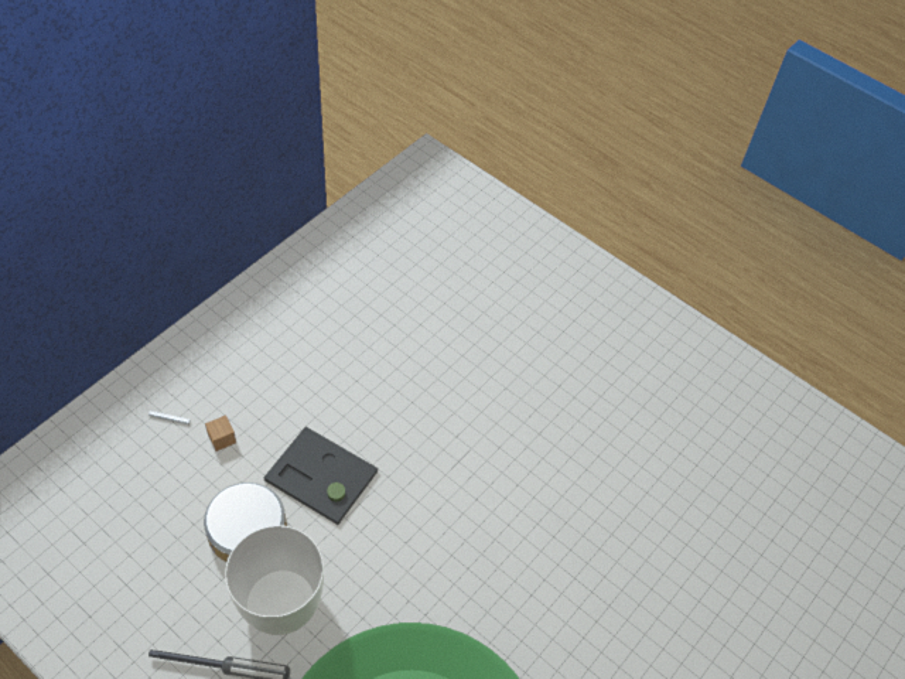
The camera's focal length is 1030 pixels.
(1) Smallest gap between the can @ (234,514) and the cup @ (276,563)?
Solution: 9 mm
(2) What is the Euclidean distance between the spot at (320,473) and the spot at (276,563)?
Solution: 120 mm
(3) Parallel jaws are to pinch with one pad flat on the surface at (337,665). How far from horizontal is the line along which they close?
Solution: 61 deg
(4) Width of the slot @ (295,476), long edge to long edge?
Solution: 18 mm
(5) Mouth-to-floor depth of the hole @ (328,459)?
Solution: 3 mm
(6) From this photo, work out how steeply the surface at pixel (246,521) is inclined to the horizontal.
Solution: 0 deg
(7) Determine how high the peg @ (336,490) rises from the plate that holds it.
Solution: 8 mm
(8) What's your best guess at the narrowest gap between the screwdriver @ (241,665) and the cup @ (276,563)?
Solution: 25 mm
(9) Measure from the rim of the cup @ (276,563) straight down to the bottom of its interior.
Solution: 83 mm
